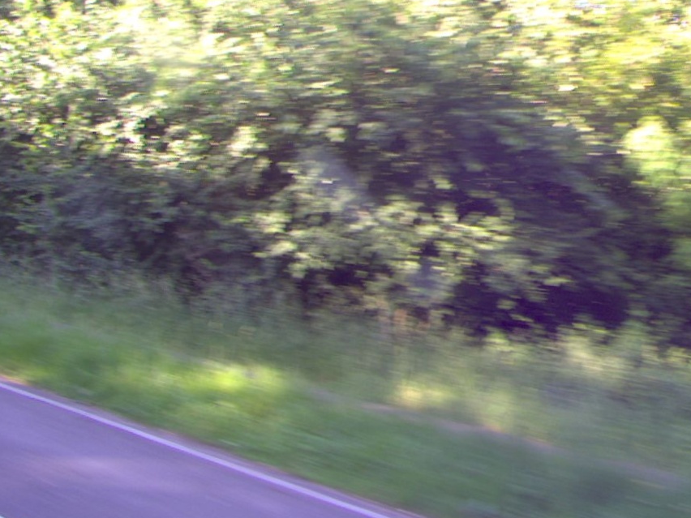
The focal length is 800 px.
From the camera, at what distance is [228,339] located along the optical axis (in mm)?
13667

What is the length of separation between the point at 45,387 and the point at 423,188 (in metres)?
5.90

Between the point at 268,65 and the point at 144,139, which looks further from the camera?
the point at 144,139

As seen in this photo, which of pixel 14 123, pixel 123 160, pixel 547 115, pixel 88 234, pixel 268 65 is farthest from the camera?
pixel 88 234

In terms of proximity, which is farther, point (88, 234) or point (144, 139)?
point (88, 234)

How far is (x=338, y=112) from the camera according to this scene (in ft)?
39.5

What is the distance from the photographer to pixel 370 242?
13.1 meters

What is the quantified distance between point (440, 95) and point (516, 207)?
8.30 feet

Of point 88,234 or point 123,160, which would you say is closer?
point 123,160

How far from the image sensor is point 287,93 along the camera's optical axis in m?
11.9

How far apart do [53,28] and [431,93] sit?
31.3 feet

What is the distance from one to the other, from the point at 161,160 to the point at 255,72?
4.75 m

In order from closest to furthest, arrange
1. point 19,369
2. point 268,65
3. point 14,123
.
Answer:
point 19,369 → point 268,65 → point 14,123

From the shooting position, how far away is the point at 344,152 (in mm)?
13024

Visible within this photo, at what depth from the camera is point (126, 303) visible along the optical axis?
1515cm

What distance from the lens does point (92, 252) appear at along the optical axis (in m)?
19.0

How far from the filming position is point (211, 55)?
44.6ft

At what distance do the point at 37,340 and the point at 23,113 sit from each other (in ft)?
30.3

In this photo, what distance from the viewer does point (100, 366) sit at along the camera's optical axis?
9090 mm

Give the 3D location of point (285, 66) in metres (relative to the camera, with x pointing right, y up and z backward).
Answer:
(-0.71, 2.38, -10.82)

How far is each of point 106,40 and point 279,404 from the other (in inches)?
422

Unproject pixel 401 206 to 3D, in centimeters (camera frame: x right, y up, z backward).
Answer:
(87, 78, -1234)

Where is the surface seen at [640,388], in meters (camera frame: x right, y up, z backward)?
(3.68, -1.57, -9.52)
